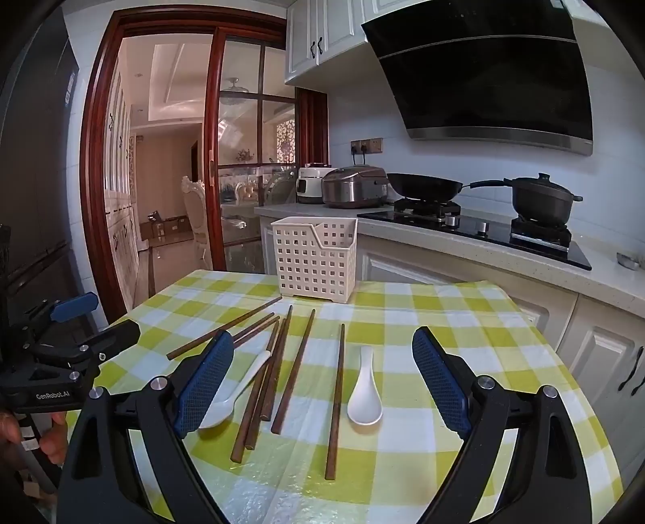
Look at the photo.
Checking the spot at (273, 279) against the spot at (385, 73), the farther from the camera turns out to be the spot at (385, 73).
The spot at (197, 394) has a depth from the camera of 7.4 cm.
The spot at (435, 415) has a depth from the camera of 21.1 cm.
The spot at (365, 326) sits 38.8 cm from the camera.
